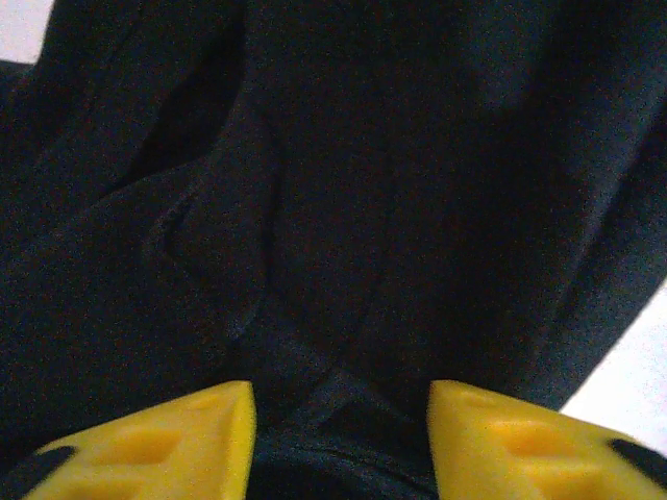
The distance from the camera to point column 43, row 375 is 123mm.
Of point column 238, row 417 and point column 602, row 399, the more remote from the camera is point column 602, row 399.
The image puts point column 262, row 268 at a depth of 113mm.
A straight line from point column 602, row 399 to point column 625, row 390 would be 35mm long.
The range from the camera to point column 625, row 390 is 327mm.
The camera is separated from point column 610, row 430 by 68mm.
